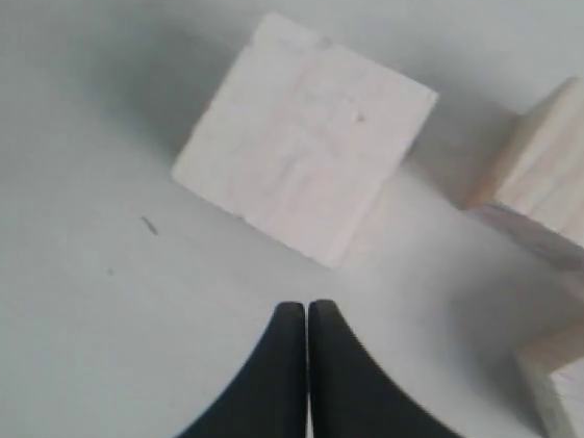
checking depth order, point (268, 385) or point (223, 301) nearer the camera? Point (268, 385).
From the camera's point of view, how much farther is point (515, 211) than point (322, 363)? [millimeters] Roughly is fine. ~116 mm.
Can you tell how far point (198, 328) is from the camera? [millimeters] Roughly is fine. ~281 mm.
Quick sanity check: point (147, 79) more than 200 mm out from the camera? Yes.
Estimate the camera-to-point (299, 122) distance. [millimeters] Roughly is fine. ~201 mm.
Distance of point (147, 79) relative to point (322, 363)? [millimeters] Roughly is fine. ~249 mm.
